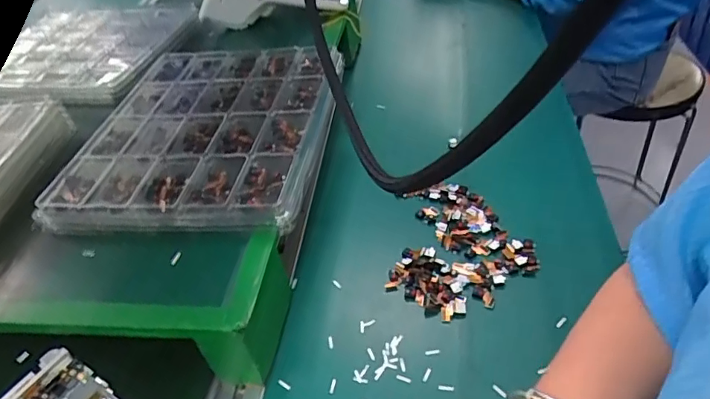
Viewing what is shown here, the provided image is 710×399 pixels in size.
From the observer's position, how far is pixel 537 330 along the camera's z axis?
42.5 cm

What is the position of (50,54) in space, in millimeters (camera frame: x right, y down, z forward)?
(-403, -192, 682)

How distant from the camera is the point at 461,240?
491 millimetres

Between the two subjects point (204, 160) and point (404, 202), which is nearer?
point (204, 160)

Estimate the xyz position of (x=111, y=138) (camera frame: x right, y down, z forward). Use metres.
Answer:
(-0.243, -0.061, 0.513)

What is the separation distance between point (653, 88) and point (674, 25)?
6.83 inches

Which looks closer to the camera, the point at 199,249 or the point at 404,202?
the point at 199,249

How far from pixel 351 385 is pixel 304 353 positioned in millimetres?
49

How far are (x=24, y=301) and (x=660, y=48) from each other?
102.5cm

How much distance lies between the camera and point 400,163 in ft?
5.039

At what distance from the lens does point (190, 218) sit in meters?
0.420

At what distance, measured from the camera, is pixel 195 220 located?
41.9cm

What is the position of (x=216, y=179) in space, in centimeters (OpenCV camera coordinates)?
(-12.0, -1.8, 44.7)

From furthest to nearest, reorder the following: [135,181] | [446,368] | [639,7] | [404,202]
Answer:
[639,7], [404,202], [135,181], [446,368]

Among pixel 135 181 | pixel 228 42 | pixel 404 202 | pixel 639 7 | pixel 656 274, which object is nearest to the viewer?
pixel 656 274

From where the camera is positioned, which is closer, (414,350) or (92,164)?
(414,350)

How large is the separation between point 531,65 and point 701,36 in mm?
807

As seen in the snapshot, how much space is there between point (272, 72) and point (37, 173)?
0.267 meters

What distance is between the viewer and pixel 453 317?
0.433 m

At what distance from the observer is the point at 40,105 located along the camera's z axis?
1.783 feet

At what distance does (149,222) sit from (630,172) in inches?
58.65

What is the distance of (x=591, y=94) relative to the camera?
3.265 ft

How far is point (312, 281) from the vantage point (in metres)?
0.484
